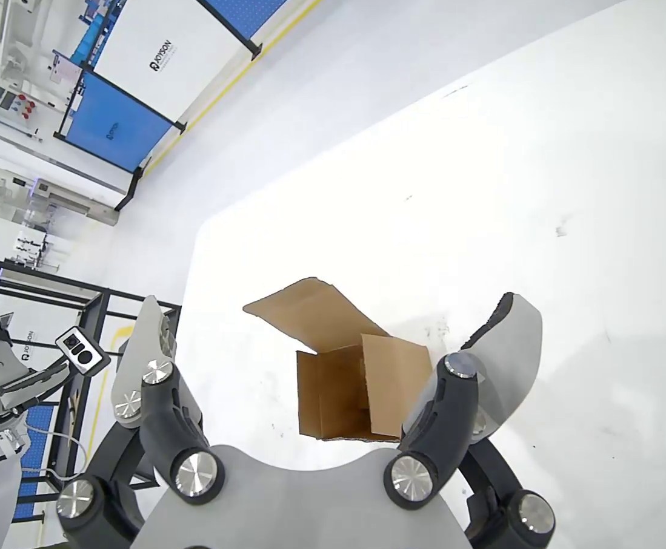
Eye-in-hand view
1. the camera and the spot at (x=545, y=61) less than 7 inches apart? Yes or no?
No
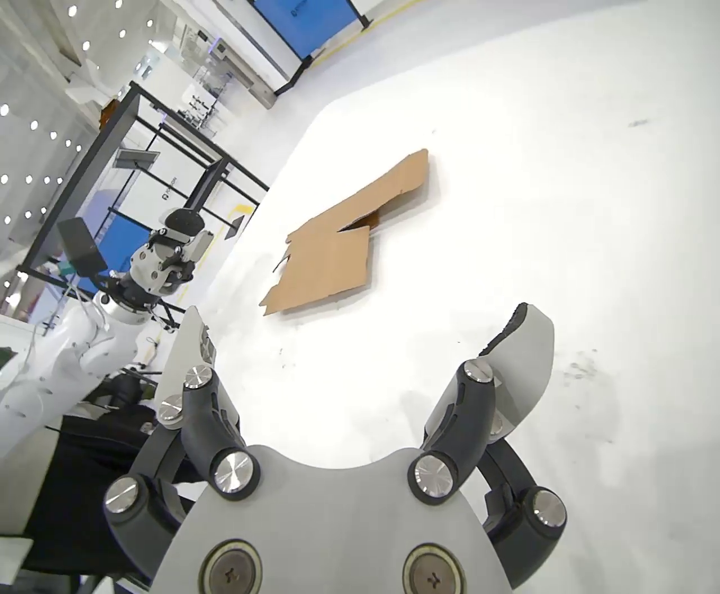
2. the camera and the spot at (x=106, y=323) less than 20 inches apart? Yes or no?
Yes
